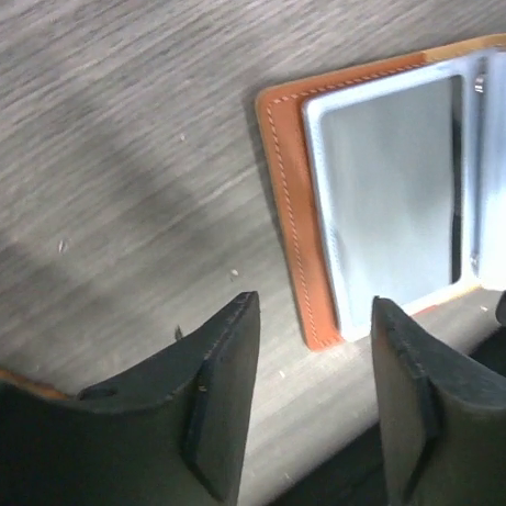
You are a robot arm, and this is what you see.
| the card holder near [439, 146] ahead of fingertips along the tool axis | 5 centimeters |
| left or right from the fingertips to the card holder near [439, 146] | right |
